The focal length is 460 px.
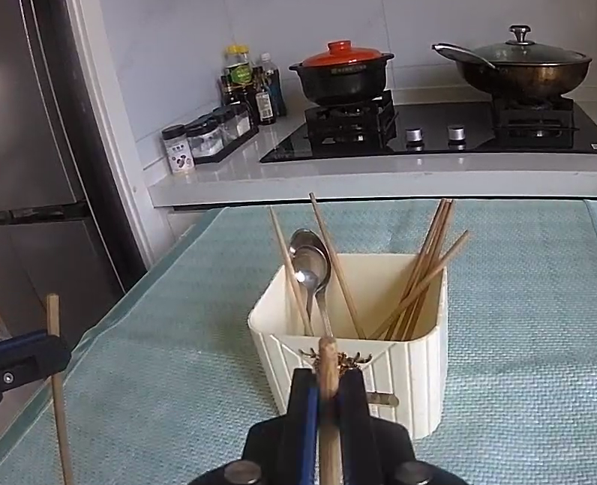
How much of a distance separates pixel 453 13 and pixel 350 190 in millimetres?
701

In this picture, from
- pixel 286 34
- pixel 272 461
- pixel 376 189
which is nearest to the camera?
pixel 272 461

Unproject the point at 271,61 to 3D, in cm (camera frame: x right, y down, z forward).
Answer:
(-8.8, -56.6, 136.0)

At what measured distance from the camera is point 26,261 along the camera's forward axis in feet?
4.24

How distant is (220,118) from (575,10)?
40.39 inches

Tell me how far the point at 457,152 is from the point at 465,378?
54.1cm

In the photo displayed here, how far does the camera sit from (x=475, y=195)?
0.78 m

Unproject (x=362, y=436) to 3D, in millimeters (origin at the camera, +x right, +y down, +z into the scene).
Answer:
(13, 41, 92)

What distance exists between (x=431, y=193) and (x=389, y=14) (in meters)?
0.70

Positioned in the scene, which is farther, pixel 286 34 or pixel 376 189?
pixel 286 34

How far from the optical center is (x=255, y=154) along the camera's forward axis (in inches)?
43.31

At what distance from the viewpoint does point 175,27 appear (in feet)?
3.61

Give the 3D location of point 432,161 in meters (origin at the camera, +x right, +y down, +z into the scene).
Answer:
(0.251, -0.154, 0.837)

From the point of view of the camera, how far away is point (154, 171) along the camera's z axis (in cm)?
105.2

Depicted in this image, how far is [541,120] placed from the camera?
2.887 feet

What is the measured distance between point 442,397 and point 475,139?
646mm

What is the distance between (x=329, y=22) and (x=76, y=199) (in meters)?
0.87

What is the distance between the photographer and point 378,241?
0.73 m

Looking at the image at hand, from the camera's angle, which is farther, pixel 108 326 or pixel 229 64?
pixel 229 64

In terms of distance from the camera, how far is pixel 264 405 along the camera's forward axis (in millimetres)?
473

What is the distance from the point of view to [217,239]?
853 mm

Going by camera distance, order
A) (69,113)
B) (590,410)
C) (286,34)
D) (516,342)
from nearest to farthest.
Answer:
(590,410) → (516,342) → (69,113) → (286,34)
